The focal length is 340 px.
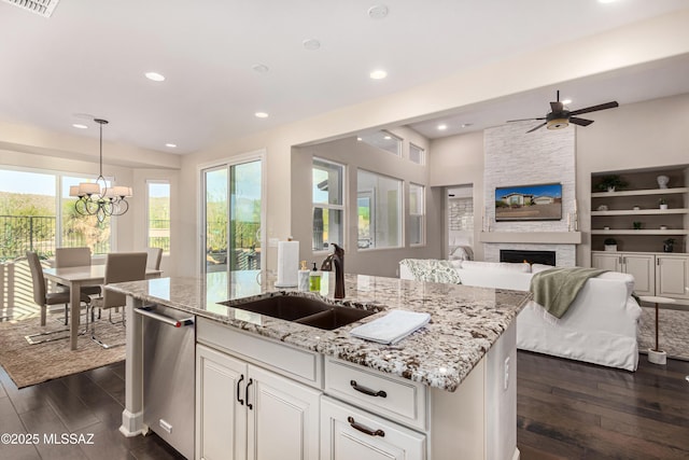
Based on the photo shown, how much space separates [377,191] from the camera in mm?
6504

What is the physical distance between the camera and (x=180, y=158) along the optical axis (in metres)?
6.43

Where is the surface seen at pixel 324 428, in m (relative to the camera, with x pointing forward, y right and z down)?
(1.16, -0.07, 0.68)

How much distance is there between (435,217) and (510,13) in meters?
6.15

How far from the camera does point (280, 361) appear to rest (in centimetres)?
133

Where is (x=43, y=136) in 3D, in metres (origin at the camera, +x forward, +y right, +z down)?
(4.70, -4.21, -1.31)

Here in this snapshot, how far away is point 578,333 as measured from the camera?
10.2ft

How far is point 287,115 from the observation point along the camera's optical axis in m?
4.40

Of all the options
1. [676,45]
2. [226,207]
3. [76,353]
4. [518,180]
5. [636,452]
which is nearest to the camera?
[636,452]

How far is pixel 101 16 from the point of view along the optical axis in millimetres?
2330

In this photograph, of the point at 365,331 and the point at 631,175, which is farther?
the point at 631,175

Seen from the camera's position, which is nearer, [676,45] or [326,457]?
[326,457]

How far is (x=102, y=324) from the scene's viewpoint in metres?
4.47

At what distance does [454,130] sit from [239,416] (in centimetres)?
739

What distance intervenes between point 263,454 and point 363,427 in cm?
59

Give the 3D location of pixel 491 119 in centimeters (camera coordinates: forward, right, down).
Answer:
(665, 291, -220)

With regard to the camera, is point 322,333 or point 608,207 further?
point 608,207

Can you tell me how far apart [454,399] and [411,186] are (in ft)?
22.3

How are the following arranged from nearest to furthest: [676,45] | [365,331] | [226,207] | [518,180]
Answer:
1. [365,331]
2. [676,45]
3. [226,207]
4. [518,180]

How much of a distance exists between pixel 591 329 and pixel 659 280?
164 inches

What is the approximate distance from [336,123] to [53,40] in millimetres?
2692

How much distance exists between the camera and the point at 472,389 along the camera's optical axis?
1222mm

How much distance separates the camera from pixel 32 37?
99.7 inches
